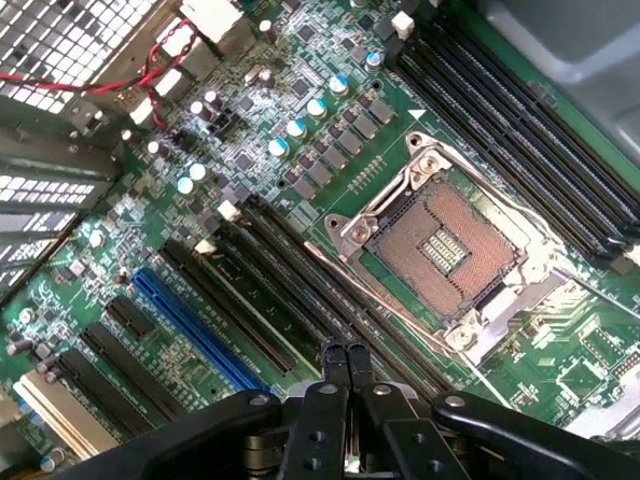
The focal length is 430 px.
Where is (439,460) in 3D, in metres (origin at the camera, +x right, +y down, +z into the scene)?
(0.022, 0.040, 0.077)

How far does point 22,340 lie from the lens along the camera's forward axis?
0.224 meters

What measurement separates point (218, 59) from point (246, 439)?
0.578 ft

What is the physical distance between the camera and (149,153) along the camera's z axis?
0.705ft

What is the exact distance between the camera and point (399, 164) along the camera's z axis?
0.206m

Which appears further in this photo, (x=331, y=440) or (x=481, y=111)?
(x=481, y=111)

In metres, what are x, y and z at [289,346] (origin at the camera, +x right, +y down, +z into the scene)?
(-0.015, 0.052, 0.208)

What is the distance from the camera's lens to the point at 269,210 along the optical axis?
0.205 metres

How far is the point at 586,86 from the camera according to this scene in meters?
0.184

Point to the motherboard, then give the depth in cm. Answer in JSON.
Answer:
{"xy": [294, 189], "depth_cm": 21.0}

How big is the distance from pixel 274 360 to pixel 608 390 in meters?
0.161

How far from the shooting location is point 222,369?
208 mm

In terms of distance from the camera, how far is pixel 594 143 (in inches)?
7.84

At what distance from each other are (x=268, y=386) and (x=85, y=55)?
0.559 ft

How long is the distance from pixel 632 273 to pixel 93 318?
270 mm

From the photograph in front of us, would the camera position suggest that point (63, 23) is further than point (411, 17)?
No

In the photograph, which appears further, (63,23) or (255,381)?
(255,381)

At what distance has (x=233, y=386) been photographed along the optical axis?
21.8cm
